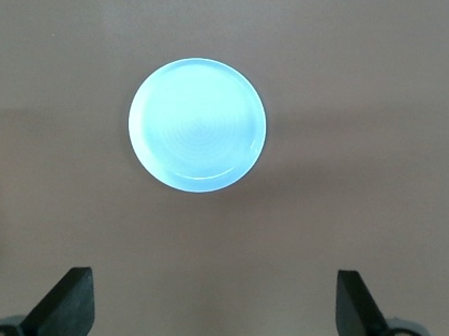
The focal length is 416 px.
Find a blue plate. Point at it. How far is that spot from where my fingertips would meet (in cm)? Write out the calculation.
Where the fingertips would meet: at (219, 280), depth ~ 16.4 cm
Blue plate: at (196, 124), depth ~ 57.5 cm
Forward = object depth - fingertip depth = 57.5 - 16.4 = 41.1 cm
Right of the fingertips ~ -5.9 cm
Down from the fingertips ~ -6.6 cm
Straight-line distance = sqrt(forward**2 + right**2 + down**2) = sqrt(41.1**2 + (-5.9)**2 + (-6.6)**2) = 42.0 cm
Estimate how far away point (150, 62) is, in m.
0.560
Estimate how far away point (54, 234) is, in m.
0.604
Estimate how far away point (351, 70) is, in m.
0.567
